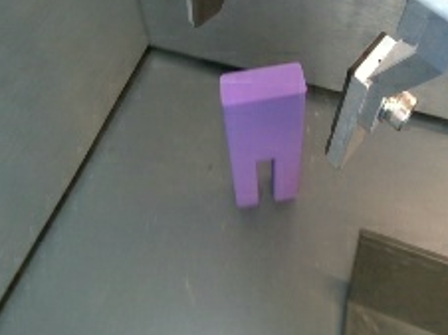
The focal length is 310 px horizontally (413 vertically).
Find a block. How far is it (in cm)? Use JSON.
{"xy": [264, 108], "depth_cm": 19.4}
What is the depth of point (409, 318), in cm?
21.0
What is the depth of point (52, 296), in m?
0.24
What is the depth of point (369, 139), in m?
0.29
